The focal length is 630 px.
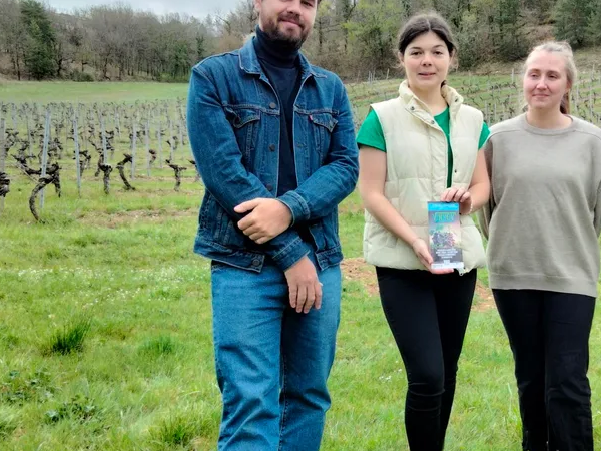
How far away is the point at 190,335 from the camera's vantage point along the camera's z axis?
19.9 ft

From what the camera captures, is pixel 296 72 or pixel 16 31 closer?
pixel 296 72

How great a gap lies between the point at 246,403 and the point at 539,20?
74267mm

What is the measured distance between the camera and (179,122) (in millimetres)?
41972

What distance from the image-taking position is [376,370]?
5.30m

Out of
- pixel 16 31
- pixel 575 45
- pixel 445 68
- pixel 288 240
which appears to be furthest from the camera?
pixel 16 31

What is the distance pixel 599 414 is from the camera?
3.87 meters

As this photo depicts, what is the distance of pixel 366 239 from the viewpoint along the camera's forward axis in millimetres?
2770

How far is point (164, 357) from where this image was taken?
5264 mm

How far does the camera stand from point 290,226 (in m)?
2.36

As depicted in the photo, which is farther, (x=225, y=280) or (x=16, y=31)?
(x=16, y=31)

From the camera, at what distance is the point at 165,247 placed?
1159cm

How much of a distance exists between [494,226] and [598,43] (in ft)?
201

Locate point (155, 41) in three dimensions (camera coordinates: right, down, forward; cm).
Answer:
(-1681, -2169, 7887)

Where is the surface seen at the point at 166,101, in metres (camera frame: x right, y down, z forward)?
(-10.31, -9.67, 52.04)

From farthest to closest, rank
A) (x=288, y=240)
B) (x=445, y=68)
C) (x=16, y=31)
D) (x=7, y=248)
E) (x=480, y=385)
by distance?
(x=16, y=31)
(x=7, y=248)
(x=480, y=385)
(x=445, y=68)
(x=288, y=240)

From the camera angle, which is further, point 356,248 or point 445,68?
point 356,248

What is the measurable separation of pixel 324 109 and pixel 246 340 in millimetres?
960

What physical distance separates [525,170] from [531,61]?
1.73ft

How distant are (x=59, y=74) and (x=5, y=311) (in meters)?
70.5

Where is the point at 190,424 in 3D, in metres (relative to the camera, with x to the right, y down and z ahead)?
(-0.62, 1.15, 3.71)

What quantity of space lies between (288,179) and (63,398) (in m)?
2.59

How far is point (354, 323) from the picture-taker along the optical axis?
713 centimetres
